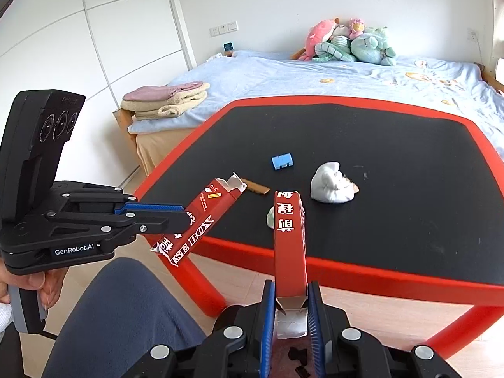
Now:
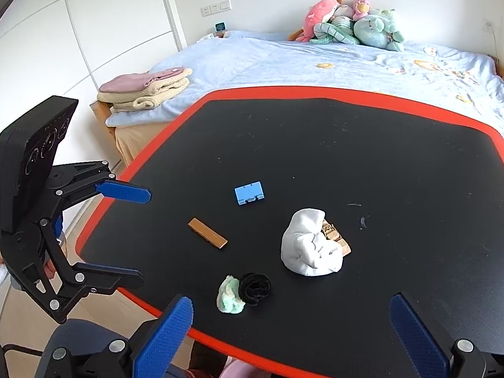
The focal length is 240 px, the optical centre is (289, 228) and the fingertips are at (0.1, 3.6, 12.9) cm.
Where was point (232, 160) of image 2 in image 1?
[263, 145]
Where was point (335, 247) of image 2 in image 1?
[348, 184]
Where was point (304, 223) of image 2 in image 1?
[326, 169]
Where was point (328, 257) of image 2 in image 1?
[344, 189]
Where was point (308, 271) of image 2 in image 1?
[331, 196]
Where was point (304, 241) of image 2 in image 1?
[329, 173]
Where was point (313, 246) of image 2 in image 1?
[335, 177]
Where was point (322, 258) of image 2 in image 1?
[340, 188]
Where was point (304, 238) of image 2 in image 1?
[327, 172]
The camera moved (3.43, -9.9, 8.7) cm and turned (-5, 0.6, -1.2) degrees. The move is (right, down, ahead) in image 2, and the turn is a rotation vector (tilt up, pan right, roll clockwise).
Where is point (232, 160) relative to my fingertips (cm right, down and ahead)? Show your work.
Match in image 1: (263, 145)
Lens distortion: too large to triangulate
Depth: about 33.3 cm
Right of the camera: about -8.3 cm
Down from the camera: about -9.9 cm
Offset = (right, down, depth) - fingertips = (-8.3, -9.9, 33.3) - (0.1, 3.6, 12.9) = (-8.4, -13.5, 20.4) cm
Between the fingers? no
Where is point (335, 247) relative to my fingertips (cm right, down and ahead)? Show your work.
Match in image 1: (348, 184)
Lens distortion: small
Without the rotation = (348, 184) rotated by (5, -0.6, 1.2) degrees = (348, 163)
Shift in y = 163 - 247 = -84 px
Pixels from centre = 163 - 228 = -65 px
Depth = (focal length * move down - pixels from centre * move ahead) / shift = (240 * (-9.9) - (-65) * 8.7) / (-84) = (-2376 - (-565.5)) / (-84) = -1810.5 / (-84) = 21.6 cm
Right of the camera = (x - centre x) * depth / focal length = (335 - 289) * 21.6 / 240 = 4.1 cm
Down from the camera = (y - centre y) * depth / focal length = (247 - 228) * 21.6 / 240 = 1.7 cm
Offset = (right, down, depth) - fingertips = (4.1, 1.7, 21.6) - (0.1, 3.6, 12.9) = (4.0, -1.9, 8.7) cm
Between the fingers? no
